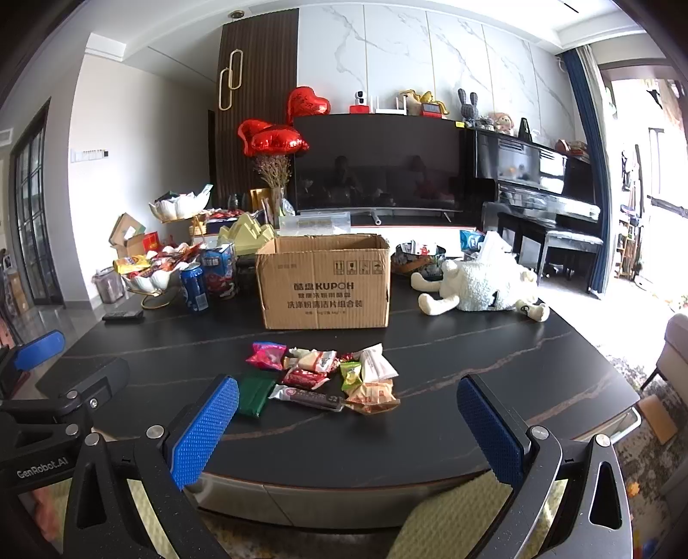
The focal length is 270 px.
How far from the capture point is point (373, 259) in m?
0.43

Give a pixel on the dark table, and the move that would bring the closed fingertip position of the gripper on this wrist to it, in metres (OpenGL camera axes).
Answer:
(495,344), offset (0.274, -0.055, -0.309)

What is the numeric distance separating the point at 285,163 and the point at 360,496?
189.2cm

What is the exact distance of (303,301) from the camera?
46.8 cm

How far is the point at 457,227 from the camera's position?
1625 mm

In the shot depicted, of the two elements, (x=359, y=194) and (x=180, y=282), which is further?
(x=359, y=194)

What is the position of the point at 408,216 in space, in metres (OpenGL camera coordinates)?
(0.450, 0.593, -1.877)

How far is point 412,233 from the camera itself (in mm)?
1631

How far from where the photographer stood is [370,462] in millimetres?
253

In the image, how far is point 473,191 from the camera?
1.64m

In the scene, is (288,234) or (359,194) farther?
(359,194)

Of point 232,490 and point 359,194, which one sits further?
point 359,194

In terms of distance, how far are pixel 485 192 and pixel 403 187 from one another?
0.59 m

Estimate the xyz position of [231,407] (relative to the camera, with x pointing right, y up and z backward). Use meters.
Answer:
(-0.051, -0.049, -0.101)

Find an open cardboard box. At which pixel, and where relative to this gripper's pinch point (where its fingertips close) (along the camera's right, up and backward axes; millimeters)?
(325, 284), offset (-40, 56, -325)

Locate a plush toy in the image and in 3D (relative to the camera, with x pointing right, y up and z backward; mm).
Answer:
[482,288], at (290, 15, -522)

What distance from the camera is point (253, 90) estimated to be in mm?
1502

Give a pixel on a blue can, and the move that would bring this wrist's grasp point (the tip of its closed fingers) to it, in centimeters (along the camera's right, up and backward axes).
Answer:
(195, 287), offset (-35.4, 5.6, -41.0)

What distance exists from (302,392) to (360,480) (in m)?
0.14

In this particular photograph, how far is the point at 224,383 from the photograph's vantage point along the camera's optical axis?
0.10 metres

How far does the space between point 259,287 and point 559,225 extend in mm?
2050
